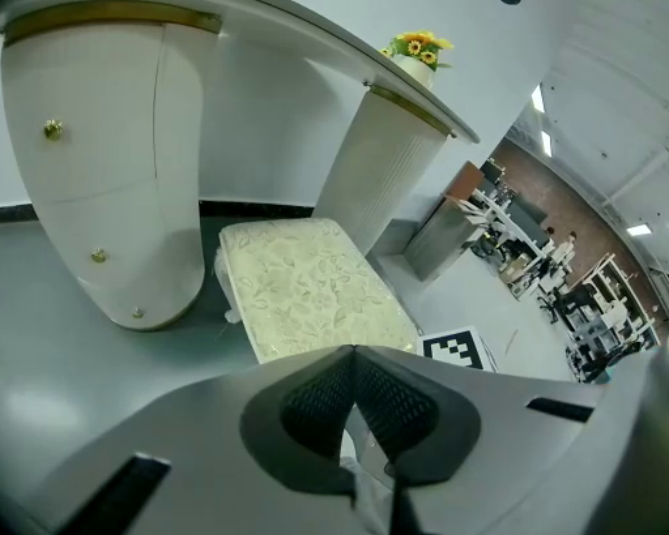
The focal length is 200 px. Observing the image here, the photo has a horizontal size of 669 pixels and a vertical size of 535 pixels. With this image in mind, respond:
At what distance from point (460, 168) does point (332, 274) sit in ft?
5.111

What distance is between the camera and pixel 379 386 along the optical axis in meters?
0.083

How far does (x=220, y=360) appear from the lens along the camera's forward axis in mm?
524

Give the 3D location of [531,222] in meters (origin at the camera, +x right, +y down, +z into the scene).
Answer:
(3.014, -0.632, 2.134)

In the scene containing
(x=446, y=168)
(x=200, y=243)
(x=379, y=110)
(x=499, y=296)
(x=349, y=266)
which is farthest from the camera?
(x=499, y=296)

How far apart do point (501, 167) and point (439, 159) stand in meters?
2.691

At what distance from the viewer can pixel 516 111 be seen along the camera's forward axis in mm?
878

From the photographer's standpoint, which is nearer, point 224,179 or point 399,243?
point 224,179

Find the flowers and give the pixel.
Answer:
(416,43)

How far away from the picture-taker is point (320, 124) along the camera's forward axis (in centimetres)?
70.2

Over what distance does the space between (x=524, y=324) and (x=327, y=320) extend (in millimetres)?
3209

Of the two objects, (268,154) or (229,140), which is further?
(268,154)

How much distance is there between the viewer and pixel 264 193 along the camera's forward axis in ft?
2.875

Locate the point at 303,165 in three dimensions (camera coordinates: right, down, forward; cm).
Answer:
(-14.9, -46.5, 83.3)

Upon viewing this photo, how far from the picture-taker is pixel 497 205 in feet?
8.370

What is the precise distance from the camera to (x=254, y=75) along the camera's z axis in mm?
469

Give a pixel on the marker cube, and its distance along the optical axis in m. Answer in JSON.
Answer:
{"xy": [454, 349], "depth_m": 0.167}

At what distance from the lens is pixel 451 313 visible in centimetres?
163.1

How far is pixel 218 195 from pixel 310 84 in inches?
23.35
